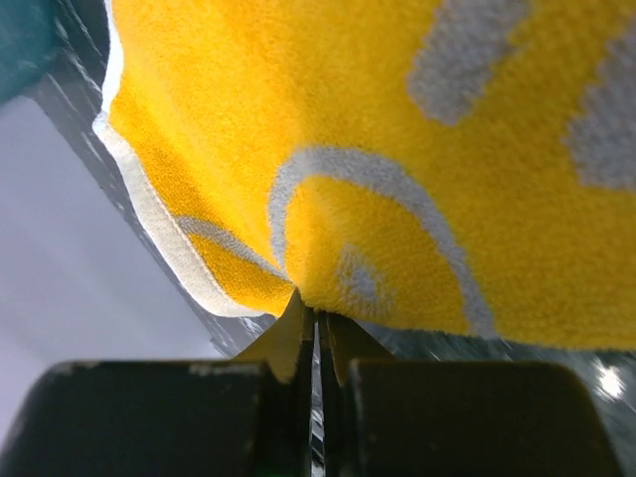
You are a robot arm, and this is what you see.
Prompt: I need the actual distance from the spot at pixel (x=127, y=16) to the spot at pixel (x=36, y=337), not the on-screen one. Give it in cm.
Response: about 47.5 cm

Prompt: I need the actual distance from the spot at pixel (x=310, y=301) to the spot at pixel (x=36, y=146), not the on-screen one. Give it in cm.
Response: about 43.3 cm

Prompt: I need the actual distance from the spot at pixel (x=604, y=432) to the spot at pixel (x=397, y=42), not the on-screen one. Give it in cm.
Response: about 5.8 cm

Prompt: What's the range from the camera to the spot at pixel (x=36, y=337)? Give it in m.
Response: about 0.449 m

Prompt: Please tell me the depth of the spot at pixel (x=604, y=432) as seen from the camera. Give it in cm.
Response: about 3.1 cm

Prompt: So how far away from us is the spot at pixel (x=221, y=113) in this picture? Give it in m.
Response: about 0.107 m

